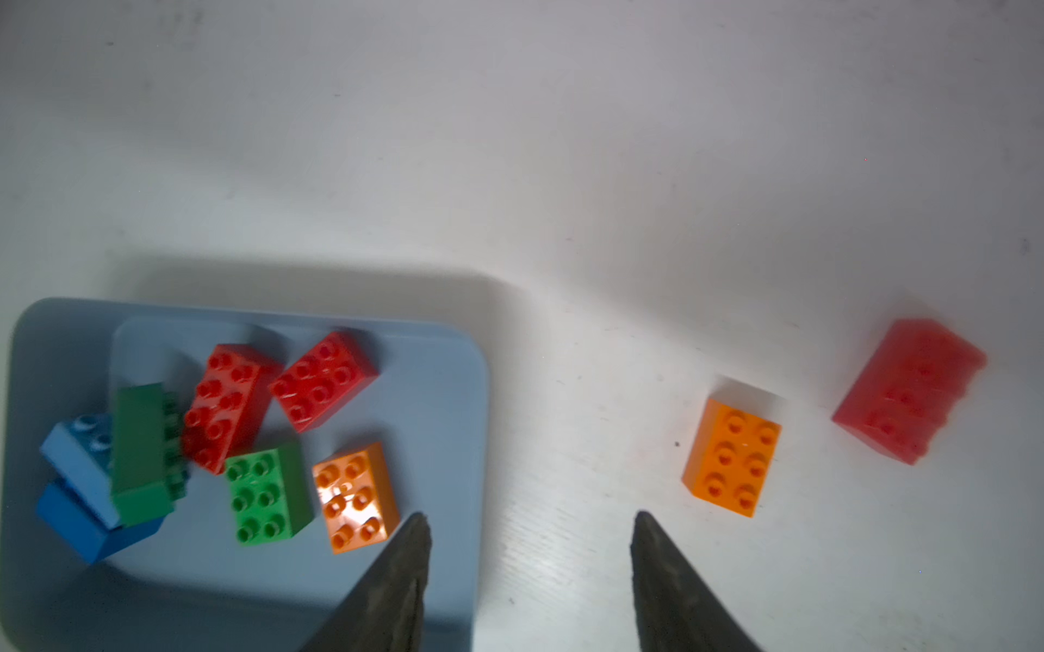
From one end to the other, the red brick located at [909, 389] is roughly 67 millimeters.
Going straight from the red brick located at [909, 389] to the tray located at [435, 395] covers 250 millimeters.
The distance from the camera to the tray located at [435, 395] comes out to 221 millimeters.
